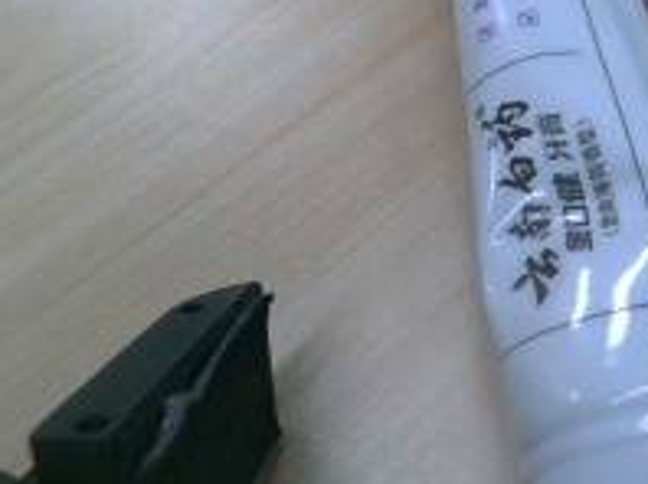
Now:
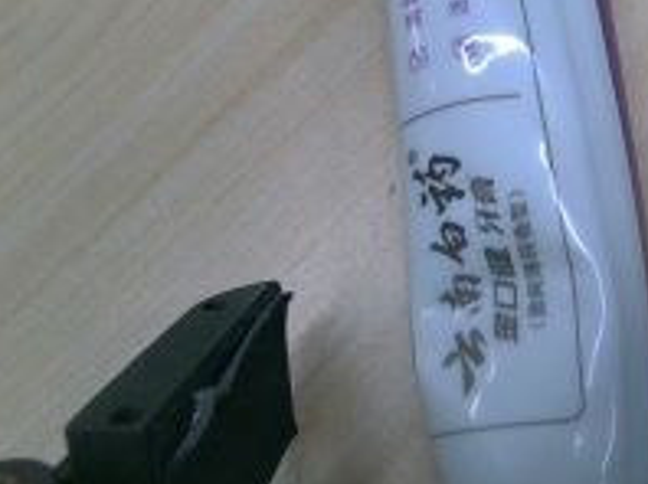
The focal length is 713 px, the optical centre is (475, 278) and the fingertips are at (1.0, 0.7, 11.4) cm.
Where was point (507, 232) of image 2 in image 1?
[576, 157]
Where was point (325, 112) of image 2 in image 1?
[389, 123]
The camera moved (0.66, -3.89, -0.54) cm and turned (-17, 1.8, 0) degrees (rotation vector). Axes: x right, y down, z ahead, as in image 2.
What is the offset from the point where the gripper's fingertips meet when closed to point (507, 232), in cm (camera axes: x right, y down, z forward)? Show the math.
Match in image 1: (576, 157)
Lens distortion: small
Without the rotation = (576, 157) rotated by (17, -1.8, 0) degrees = (562, -78)
Parallax in y = -78 - 232 = -310 px
Pixels from centre = -78 - 278 = -356 px
Depth = (focal length × move down - pixels from centre × move ahead) / parallax = (713 × (-3.89) - (-356) × (-0.54)) / (-310) = (-2773.57 - 192.24) / (-310) = -2965.81 / (-310) = 9.6 cm
Right of the camera = (x - centre x) × depth / focal length = (507 - 475) × 9.6 / 713 = 0.4 cm
Down from the camera = (y - centre y) × depth / focal length = (232 - 278) × 9.6 / 713 = -0.6 cm
Offset = (right, down, depth) - fingertips = (0.4, -0.6, 9.6) - (1.0, 0.7, 11.4) = (-0.6, -1.3, -1.8) cm
If I closed now, would that point be between the fingertips? no
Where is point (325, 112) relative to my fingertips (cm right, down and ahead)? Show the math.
Match in image 1: (389, 123)
Lens distortion: small
Without the rotation = (389, 123) rotated by (17, -1.8, 0) degrees = (354, -123)
Parallax in y = -123 - 112 = -235 px
Pixels from centre = -123 - 278 = -401 px
Depth = (focal length × move down - pixels from centre × move ahead) / parallax = (713 × (-3.89) - (-401) × (-0.54)) / (-235) = (-2773.57 - 216.54) / (-235) = -2990.11 / (-235) = 12.7 cm
Right of the camera = (x - centre x) × depth / focal length = (325 - 475) × 12.7 / 713 = -2.7 cm
Down from the camera = (y - centre y) × depth / focal length = (112 - 278) × 12.7 / 713 = -3.0 cm
Offset = (right, down, depth) - fingertips = (-2.7, -3.0, 12.7) - (1.0, 0.7, 11.4) = (-3.7, -3.7, 1.3) cm
If I closed now, would that point be between the fingertips? no
